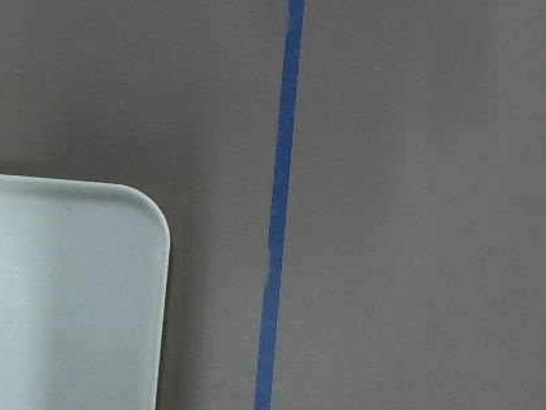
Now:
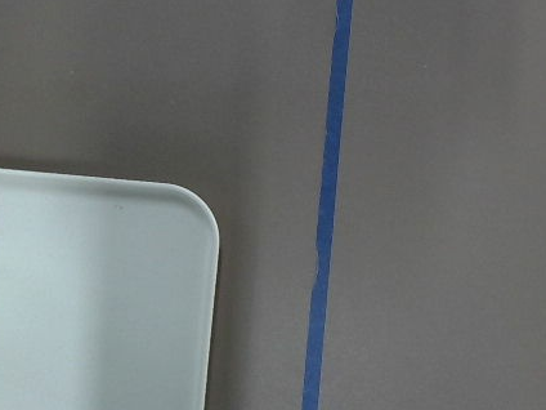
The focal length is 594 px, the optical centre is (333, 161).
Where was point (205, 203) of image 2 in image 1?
[155, 203]
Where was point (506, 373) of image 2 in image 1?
[456, 368]
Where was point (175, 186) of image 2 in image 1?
[124, 186]
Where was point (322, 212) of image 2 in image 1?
[274, 211]
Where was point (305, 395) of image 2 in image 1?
[258, 394]
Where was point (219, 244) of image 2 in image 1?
[170, 244]
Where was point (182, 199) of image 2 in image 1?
[131, 199]
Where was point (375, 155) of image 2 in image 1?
[326, 155]
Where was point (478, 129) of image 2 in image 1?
[428, 129]
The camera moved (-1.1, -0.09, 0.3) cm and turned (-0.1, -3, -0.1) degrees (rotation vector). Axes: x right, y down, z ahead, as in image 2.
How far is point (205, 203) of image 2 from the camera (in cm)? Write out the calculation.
In image 1: (155, 203)
Lens distortion: small
Corrected for the turn = (155, 203) rotated by (0.1, 3, 0.1) degrees = (188, 201)
Parallax in x = 188 - 205 = -17 px
Pixels from centre = 188 - 333 = -145 px
Depth = (focal length * move right - pixels from centre * move ahead) / parallax = (594 * (-1.1) - (-145) * 0.3) / (-17) = (-653.4 - (-43.5)) / (-17) = -609.9 / (-17) = 35.9 cm
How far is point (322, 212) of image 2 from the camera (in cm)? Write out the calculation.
In image 1: (274, 211)
Lens distortion: small
Corrected for the turn = (274, 211) rotated by (0.1, 3, 0.1) degrees = (305, 210)
Parallax in x = 305 - 322 = -17 px
Pixels from centre = 305 - 333 = -28 px
Depth = (focal length * move right - pixels from centre * move ahead) / parallax = (594 * (-1.1) - (-28) * 0.3) / (-17) = (-653.4 - (-8.4)) / (-17) = -645 / (-17) = 37.9 cm
